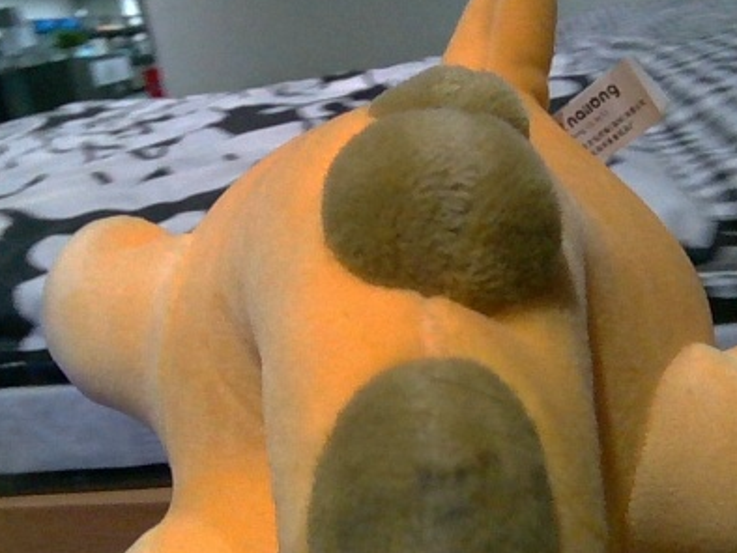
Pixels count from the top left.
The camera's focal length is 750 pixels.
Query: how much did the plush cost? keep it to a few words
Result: Can't tell from the photo.
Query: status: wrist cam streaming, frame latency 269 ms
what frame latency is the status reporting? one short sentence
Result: The reported frame latency is 269 ms.
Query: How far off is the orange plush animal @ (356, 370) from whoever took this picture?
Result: Approximately 6.8 centimetres.
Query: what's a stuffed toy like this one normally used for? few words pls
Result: Cuddling, play or decoration.
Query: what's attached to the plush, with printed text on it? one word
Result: Tag
